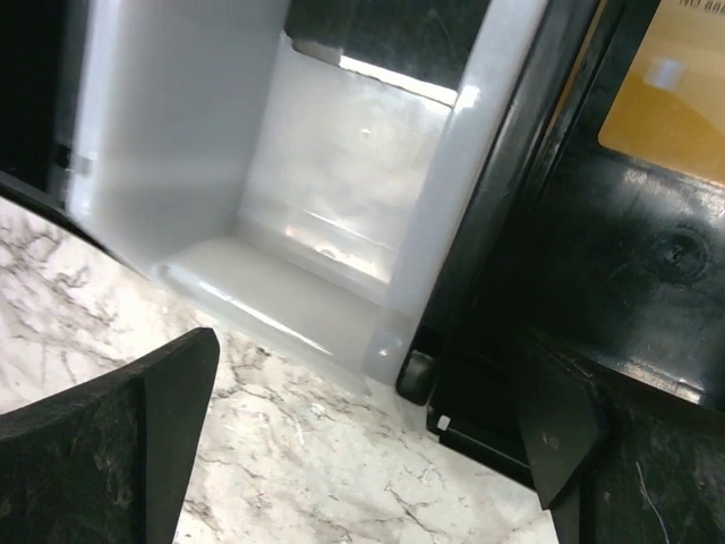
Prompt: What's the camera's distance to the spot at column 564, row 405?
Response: 4.1 in.

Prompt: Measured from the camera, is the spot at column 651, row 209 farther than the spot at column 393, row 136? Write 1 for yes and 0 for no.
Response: 0

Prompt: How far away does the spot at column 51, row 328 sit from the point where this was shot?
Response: 12.1 in.

